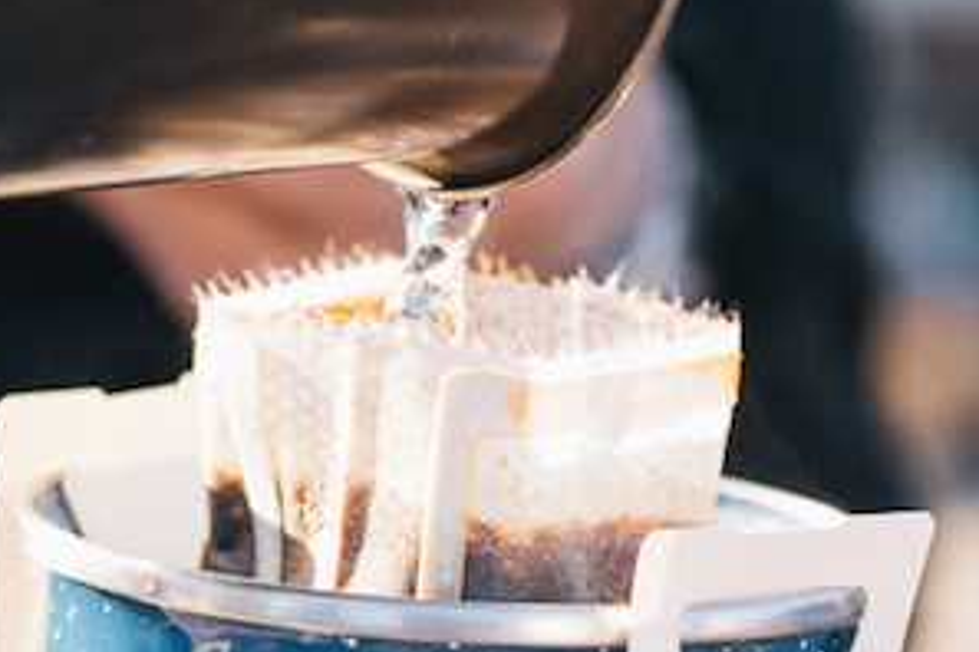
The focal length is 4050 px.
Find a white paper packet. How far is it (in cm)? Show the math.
Position in the image: (459, 429)
Edge pixels: (209, 436), (730, 429)
Apparent size = √((730 - 209)² + (436 - 429)²) = 521 px
Real size ≈ 5.4 cm
Depth = focal length · real size / apparent size = 4050 · 5.4 / 521 = 42.0 cm
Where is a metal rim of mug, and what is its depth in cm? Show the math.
Position in the image: (420, 614)
Edge pixels: (24, 548), (861, 614)
Apparent size = √((861 - 24)² + (614 - 548)²) = 840 px
Real size ≈ 8.5 cm
Depth = focal length · real size / apparent size = 4050 · 8.5 / 840 = 41.0 cm
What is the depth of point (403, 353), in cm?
41.8
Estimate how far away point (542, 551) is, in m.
0.420
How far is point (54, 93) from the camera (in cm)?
35.2
